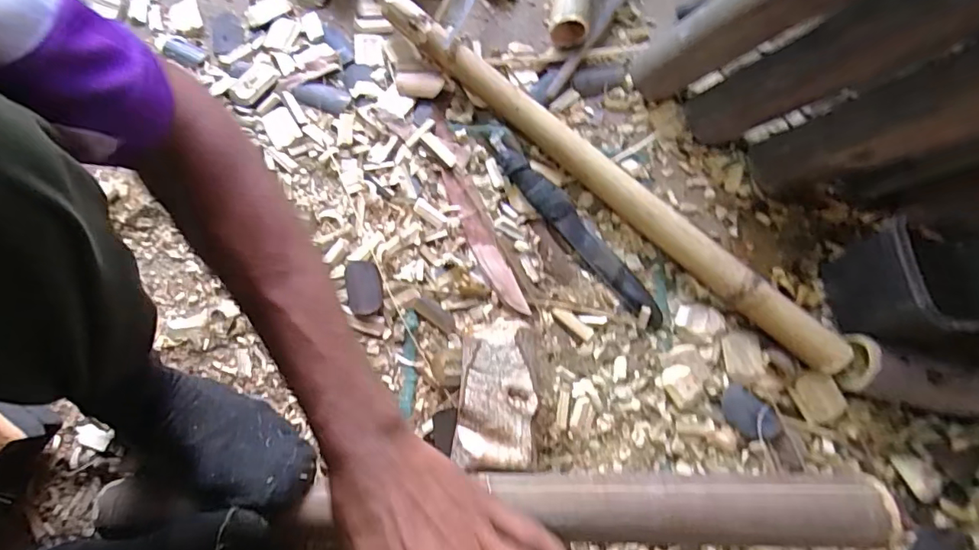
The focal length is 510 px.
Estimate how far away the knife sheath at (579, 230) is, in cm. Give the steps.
Edges: (486, 127), (658, 327)
Actual size ≈ 30.4 cm
Apparent size = √((658 - 486)² + (327 - 127)²) = 264 px
Distance = focal length · actual size / apparent size = 510 · 30.4 / 264 = 58.7 cm
